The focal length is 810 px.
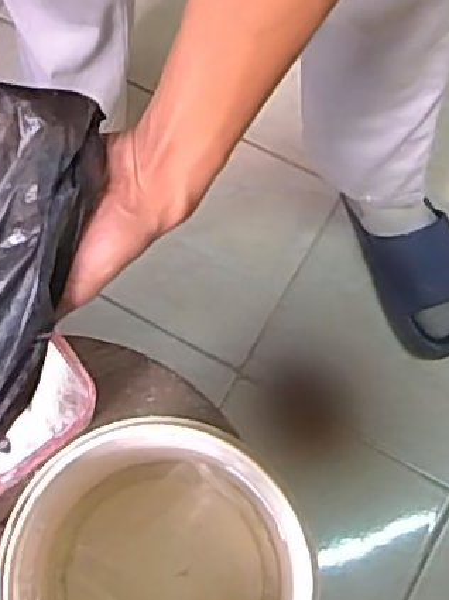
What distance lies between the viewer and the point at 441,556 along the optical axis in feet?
3.311

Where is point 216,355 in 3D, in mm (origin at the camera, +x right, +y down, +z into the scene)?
(-10, 72, 1063)

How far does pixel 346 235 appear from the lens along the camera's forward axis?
1.123 metres

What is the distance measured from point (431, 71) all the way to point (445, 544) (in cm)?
57.2

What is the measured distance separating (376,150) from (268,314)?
29.3cm

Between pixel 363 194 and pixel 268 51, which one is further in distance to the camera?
pixel 363 194

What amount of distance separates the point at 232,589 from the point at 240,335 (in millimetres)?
563

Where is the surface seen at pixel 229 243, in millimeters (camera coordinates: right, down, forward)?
(6, -77, 1111)

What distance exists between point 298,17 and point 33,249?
0.575 ft

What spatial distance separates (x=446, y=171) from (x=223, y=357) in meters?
0.409

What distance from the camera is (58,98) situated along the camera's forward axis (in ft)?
1.361

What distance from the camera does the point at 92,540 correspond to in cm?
52.9

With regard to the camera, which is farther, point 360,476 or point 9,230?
point 360,476

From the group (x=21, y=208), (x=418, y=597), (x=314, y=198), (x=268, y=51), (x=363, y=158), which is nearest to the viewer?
(x=268, y=51)

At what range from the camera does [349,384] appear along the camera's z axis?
1.066 metres

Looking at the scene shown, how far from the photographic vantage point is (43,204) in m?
0.406

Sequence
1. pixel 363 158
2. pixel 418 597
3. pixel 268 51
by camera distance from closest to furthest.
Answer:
pixel 268 51 < pixel 363 158 < pixel 418 597

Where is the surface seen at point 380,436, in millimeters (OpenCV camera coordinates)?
(198, 175, 1049)

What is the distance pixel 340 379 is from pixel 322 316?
0.086 metres

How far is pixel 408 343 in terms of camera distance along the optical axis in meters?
1.068

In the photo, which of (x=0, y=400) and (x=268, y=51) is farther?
(x=0, y=400)

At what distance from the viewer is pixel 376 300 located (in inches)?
43.08

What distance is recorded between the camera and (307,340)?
108.2 cm
